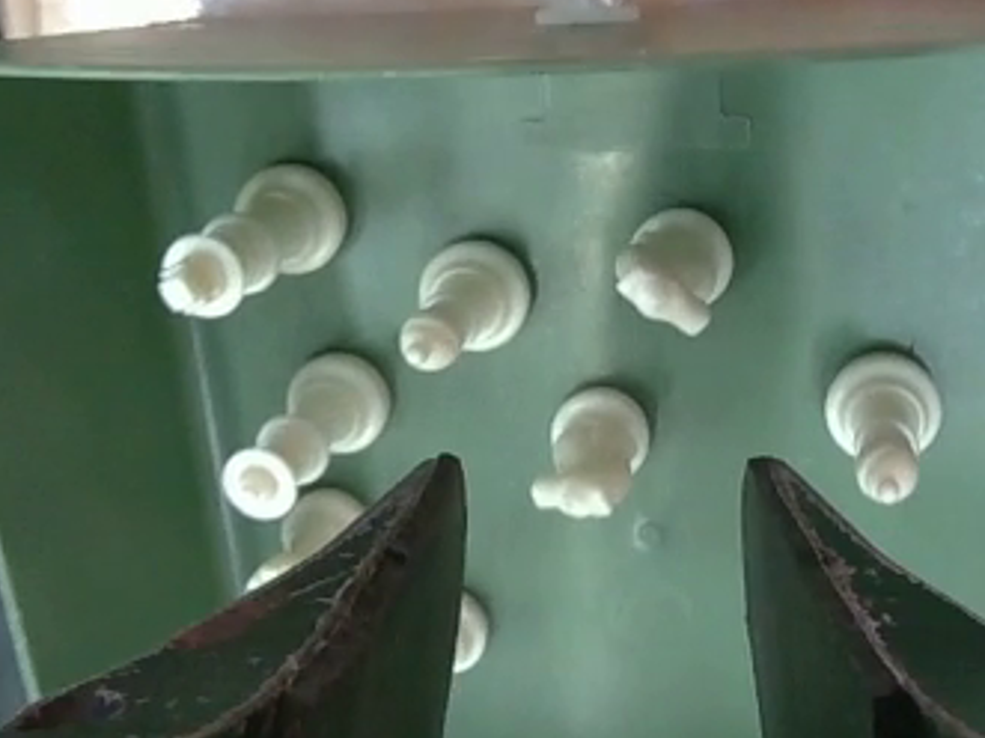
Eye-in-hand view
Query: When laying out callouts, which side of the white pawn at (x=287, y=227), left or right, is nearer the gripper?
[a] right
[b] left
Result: [a] right
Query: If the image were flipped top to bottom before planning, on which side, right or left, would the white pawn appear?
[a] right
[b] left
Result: [b] left
